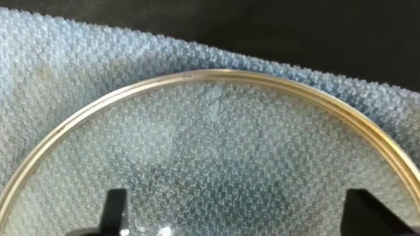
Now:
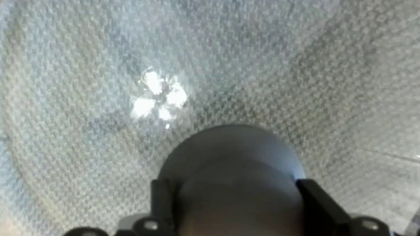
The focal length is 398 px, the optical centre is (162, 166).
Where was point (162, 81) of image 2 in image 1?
out of view
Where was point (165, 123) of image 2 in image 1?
out of view
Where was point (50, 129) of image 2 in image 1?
out of view
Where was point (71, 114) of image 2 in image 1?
out of view
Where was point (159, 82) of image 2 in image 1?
out of view
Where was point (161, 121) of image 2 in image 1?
out of view
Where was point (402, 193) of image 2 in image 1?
out of view
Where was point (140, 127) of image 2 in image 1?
out of view
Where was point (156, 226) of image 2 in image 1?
on the gripper
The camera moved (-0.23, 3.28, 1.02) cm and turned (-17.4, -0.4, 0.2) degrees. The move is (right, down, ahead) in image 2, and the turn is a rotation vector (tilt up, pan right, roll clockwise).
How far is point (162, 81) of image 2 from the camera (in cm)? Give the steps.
Match in image 1: out of view, so can't triangulate
Depth: about 22.2 cm
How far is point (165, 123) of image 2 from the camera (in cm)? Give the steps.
Match in image 1: out of view, so can't triangulate
Depth: about 23.3 cm
